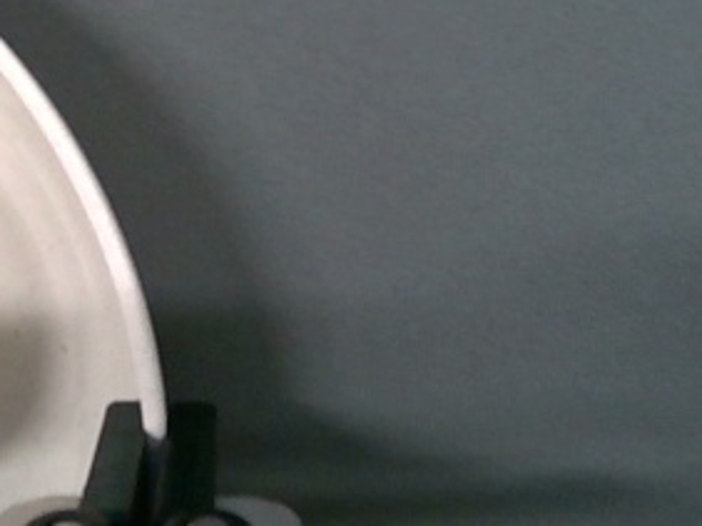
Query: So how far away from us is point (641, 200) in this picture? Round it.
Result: 16 centimeters.
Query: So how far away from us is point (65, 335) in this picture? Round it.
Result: 17 centimeters.
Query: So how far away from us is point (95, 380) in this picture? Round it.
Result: 17 centimeters.
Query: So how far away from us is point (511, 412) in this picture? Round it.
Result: 17 centimeters.
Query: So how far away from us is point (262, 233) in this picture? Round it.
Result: 17 centimeters.
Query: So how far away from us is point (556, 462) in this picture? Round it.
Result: 17 centimeters.
